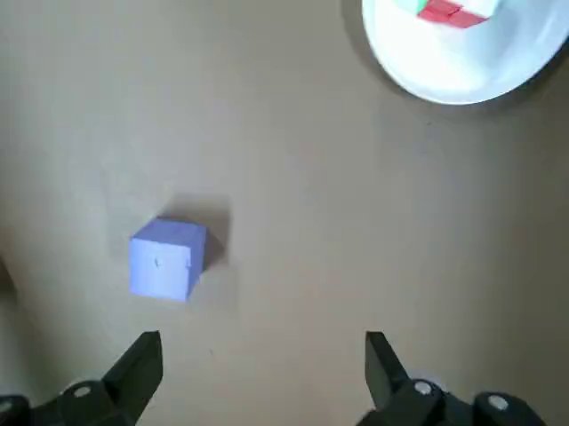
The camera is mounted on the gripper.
to point at the white plate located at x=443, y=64 how must the gripper move in left right and up down
Use inches. -> 6.0 in to the right and 6.8 in up
Estimate how far the purple block sits to the left or right of the gripper tips. Use inches. -> 4.1 in to the left
In gripper-forward terms, how far away is the white plate from the tips? Use inches. -> 7.0 in
